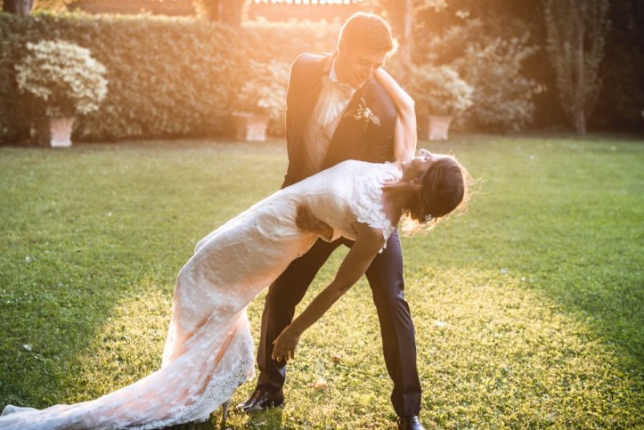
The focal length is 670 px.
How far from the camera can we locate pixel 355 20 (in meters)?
3.03

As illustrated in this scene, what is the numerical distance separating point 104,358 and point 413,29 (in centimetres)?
1635

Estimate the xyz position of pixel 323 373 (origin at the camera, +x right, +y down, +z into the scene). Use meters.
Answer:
(0.01, 0.93, 3.90)

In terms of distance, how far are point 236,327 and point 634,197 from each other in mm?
7737

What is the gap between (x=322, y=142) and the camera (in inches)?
132

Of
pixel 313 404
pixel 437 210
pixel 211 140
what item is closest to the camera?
pixel 437 210

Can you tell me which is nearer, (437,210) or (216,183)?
(437,210)

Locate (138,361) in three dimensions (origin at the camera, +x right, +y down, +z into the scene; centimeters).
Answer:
(-108, 86, 389)

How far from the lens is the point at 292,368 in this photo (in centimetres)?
396

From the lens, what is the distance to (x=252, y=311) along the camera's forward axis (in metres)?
4.91

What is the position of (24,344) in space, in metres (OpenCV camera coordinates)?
(-1.80, 0.79, 4.00)

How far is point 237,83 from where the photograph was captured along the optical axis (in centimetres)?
1504

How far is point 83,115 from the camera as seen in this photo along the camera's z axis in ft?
43.8

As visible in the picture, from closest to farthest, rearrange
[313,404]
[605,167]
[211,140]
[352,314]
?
[313,404], [352,314], [605,167], [211,140]

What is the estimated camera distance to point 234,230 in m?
3.04

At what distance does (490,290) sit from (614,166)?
771cm

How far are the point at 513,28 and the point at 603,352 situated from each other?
15.7 m

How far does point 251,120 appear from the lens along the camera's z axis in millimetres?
14684

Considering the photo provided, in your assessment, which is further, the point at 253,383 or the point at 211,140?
the point at 211,140

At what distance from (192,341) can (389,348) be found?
941 mm

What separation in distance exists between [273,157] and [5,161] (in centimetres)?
448

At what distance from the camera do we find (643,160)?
12721 mm

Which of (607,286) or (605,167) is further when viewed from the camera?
(605,167)
